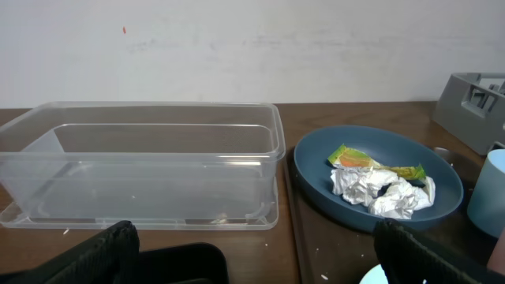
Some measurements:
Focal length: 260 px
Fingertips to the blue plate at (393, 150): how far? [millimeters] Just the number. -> 368
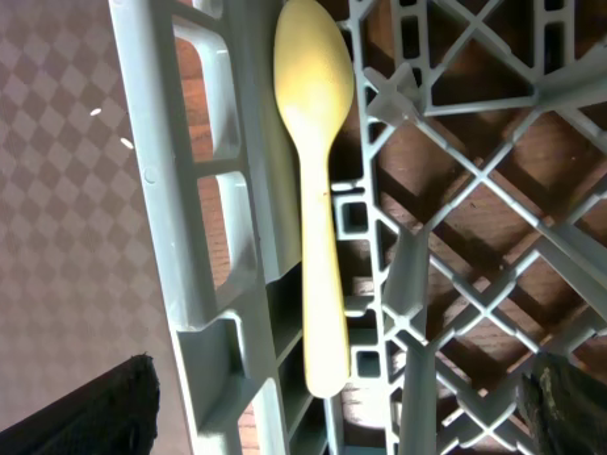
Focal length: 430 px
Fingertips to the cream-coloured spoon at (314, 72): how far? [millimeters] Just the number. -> 106
